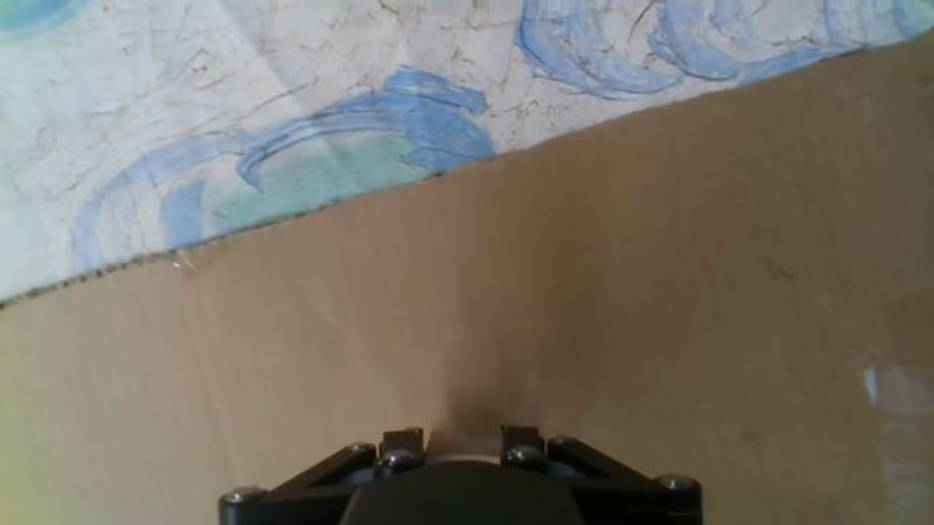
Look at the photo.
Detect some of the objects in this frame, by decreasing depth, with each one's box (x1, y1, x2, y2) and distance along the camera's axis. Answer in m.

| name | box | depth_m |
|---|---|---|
| blue patterned tablecloth | [0, 0, 934, 299] | 0.284 |
| brown cardboard sheet | [0, 36, 934, 525] | 0.281 |

